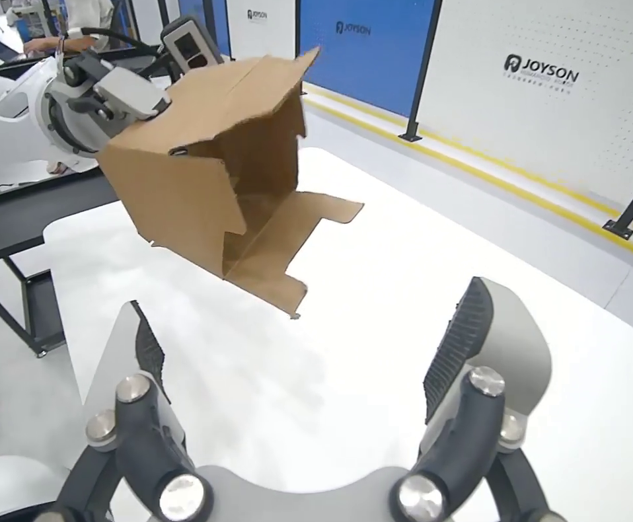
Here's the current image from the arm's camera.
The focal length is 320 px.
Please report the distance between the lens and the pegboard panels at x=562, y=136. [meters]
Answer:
roughly 1.696 m
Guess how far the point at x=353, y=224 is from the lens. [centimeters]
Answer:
roughly 55.0 cm
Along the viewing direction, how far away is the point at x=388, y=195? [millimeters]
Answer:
roughly 626 mm
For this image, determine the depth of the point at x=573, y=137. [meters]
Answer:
roughly 1.657 m
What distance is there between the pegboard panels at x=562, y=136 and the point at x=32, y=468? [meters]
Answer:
roughly 2.389 m
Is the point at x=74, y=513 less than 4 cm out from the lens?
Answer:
no
